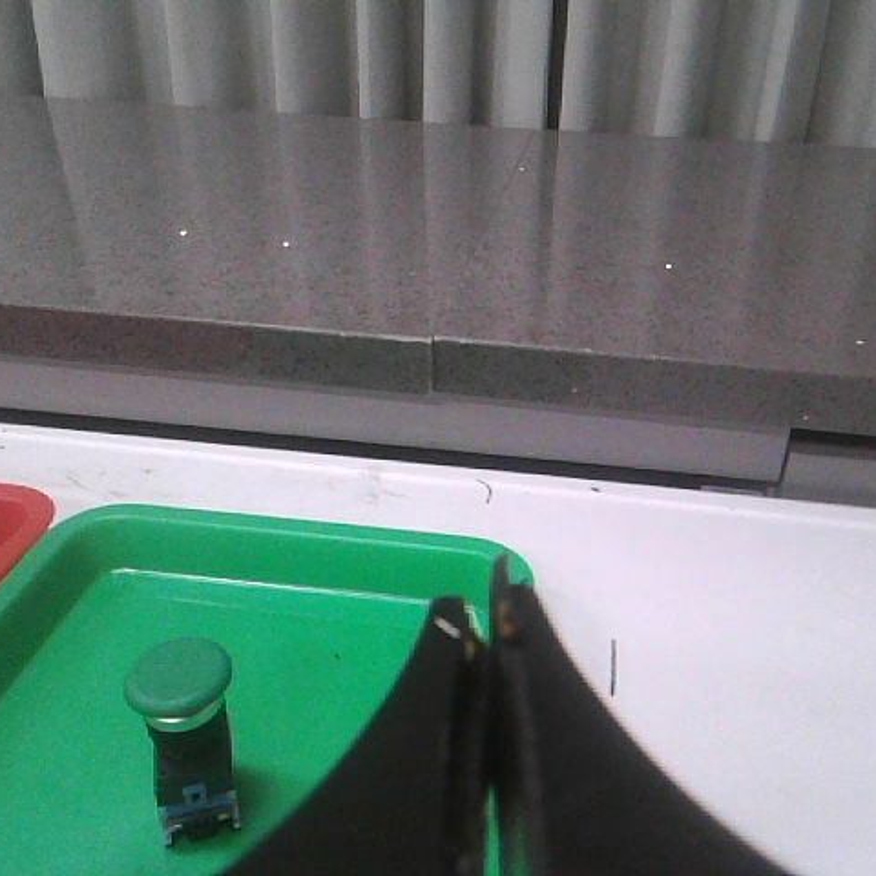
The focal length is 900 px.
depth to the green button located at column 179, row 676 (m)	0.329
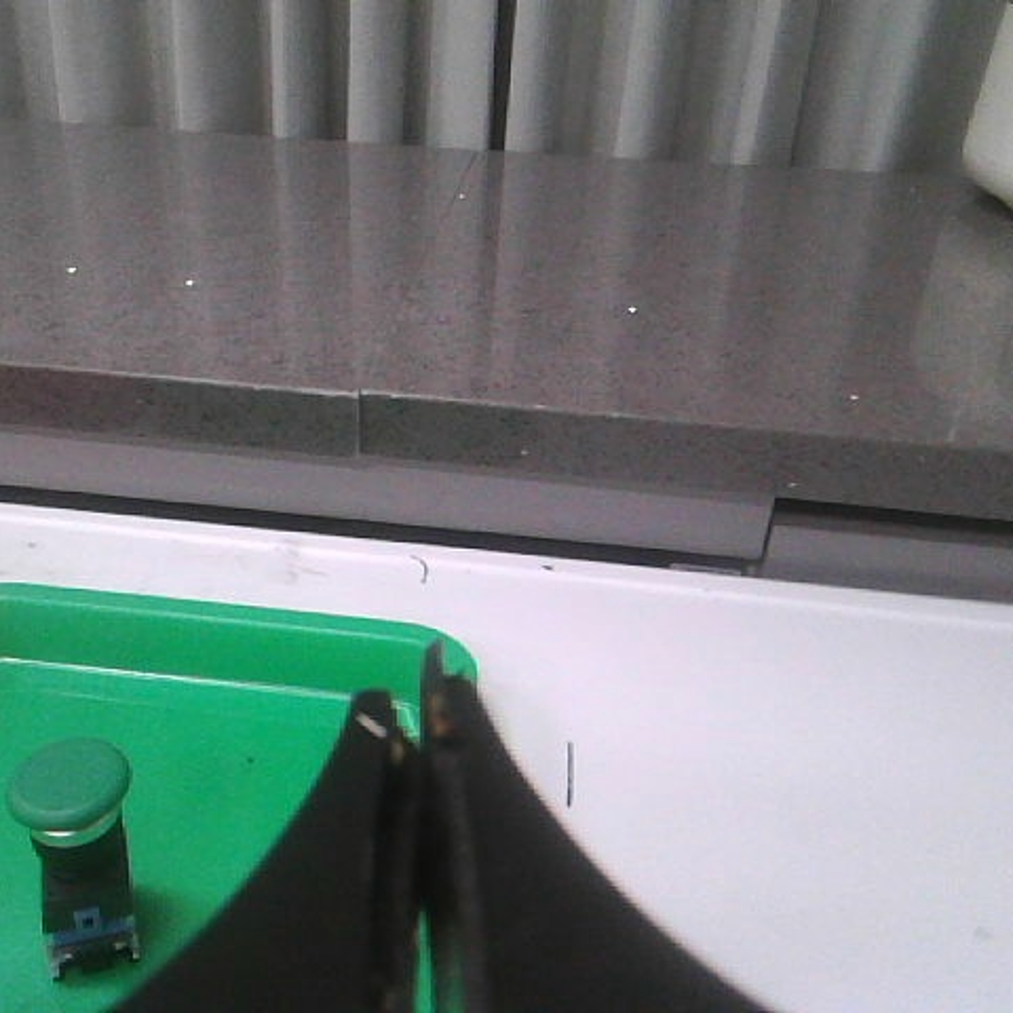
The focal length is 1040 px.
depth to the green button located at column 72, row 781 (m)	0.330
